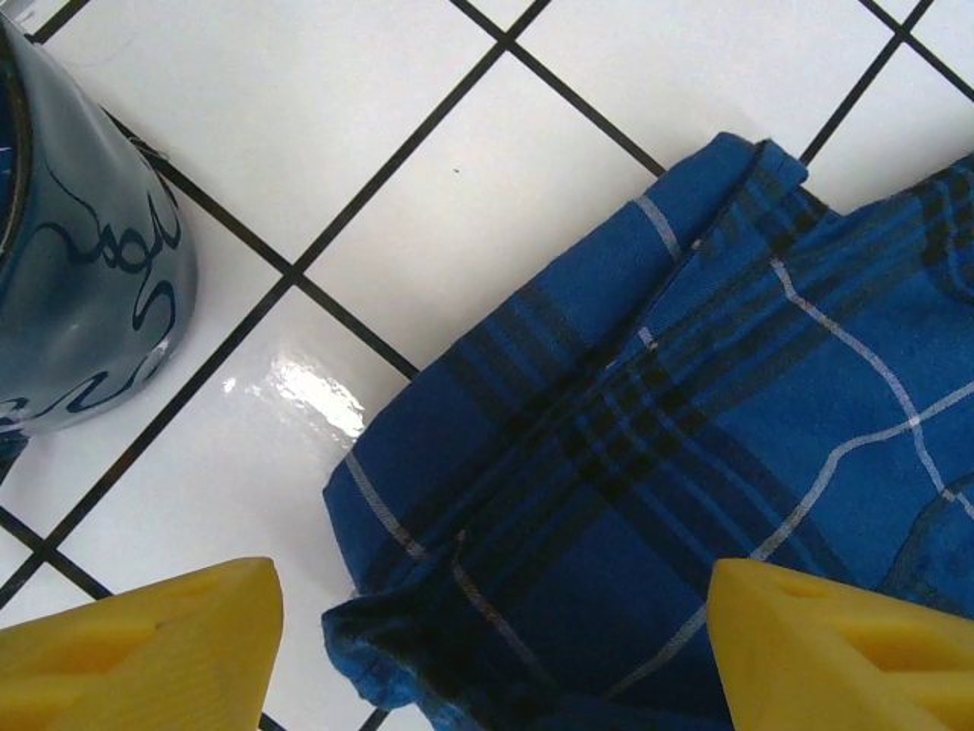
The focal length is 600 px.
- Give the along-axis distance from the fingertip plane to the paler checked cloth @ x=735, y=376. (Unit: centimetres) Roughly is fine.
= 8
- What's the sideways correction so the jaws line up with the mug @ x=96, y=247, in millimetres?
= left: 73
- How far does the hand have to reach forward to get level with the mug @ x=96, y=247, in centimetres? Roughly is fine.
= 4
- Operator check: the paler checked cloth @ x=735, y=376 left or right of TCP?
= right
